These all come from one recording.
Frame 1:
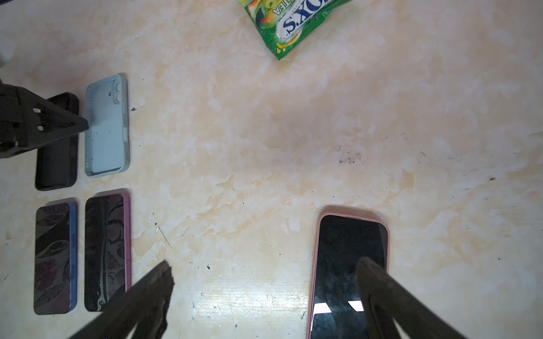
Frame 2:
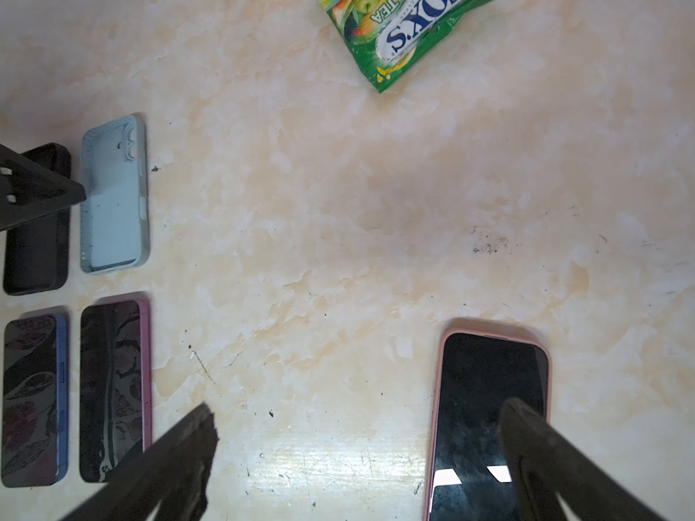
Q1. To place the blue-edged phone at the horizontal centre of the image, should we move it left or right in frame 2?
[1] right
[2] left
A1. 1

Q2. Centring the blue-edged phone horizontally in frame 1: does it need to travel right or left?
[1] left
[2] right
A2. 2

